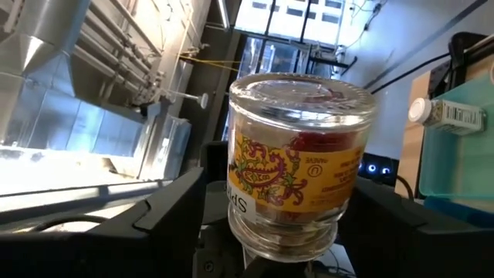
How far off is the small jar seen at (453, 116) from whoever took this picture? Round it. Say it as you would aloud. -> forty-three centimetres
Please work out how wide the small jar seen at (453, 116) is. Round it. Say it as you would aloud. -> five centimetres
